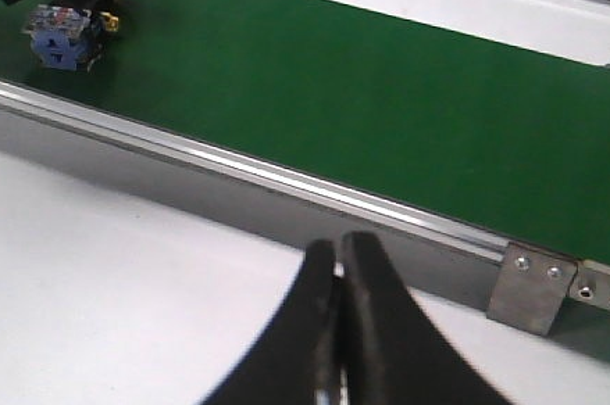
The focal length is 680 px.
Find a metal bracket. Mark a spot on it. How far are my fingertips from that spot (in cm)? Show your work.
Where the fingertips would meet: at (353, 290), depth ≈ 11.7 cm
Metal bracket: at (537, 278), depth ≈ 33.7 cm
Ahead = object depth − fingertip depth = 33.7 − 11.7 = 22.0 cm
Right of the fingertips ≈ 9.6 cm
Down from the fingertips ≈ 5.4 cm
Straight-line distance = √(ahead² + right² + down²) = √(22.0² + 9.6² + 5.4²) = 24.6 cm
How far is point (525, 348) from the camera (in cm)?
36.7
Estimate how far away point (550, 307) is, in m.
0.349
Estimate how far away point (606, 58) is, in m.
0.539
